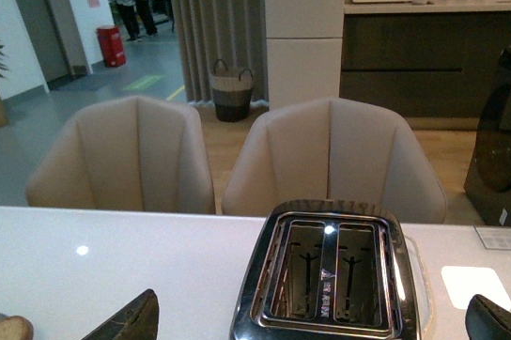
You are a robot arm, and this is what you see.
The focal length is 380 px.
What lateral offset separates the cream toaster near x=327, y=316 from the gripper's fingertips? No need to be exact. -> Right 3 cm
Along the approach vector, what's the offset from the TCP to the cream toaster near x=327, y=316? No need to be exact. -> 15 cm
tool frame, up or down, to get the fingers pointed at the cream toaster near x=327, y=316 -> Down
